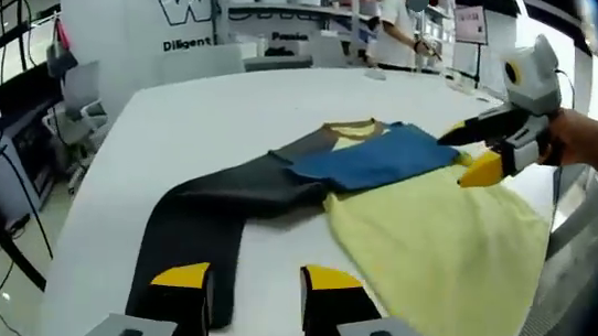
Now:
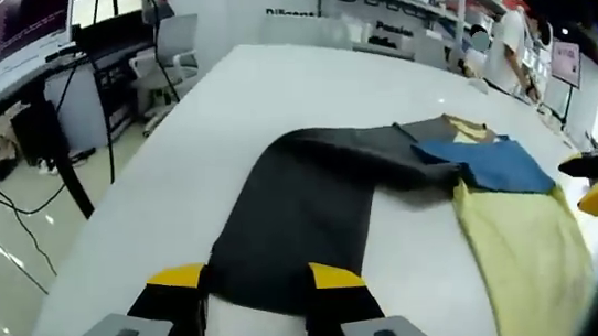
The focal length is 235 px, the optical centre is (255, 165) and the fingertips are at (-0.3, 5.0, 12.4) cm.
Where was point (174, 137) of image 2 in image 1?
[91, 208]
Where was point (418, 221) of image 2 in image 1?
[288, 243]
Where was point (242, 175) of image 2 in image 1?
[141, 236]
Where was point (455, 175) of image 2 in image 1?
[318, 192]
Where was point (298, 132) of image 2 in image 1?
[178, 188]
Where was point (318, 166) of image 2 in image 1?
[195, 216]
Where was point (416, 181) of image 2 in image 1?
[280, 208]
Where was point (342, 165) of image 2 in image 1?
[215, 210]
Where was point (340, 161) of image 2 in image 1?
[213, 207]
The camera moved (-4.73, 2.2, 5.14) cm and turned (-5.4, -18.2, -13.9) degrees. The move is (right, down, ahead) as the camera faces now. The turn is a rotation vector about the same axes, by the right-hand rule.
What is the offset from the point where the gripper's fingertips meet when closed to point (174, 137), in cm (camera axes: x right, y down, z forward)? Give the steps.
Match in image 1: (91, 208)
Lens distortion: too large to triangulate
Estimated depth: about 25.6 cm
Right of the camera: about -9.3 cm
Down from the camera: about -3.2 cm
From the fingertips = (right, down, depth) - fingertips = (-9.3, -3.2, 25.6) - (-0.3, 5.0, 12.4) = (-9.0, -8.2, 13.2) cm
Between the fingers? no
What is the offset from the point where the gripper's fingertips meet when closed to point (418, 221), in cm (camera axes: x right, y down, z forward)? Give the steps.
Match in image 1: (288, 243)
Lens distortion: too large to triangulate
Estimated depth: about 14.4 cm
Right of the camera: about 12.5 cm
Down from the camera: about 4.3 cm
From the fingertips = (right, down, depth) - fingertips = (12.5, 4.3, 14.4) - (-0.3, 5.0, 12.4) = (12.8, -0.7, 2.0) cm
Between the fingers? no
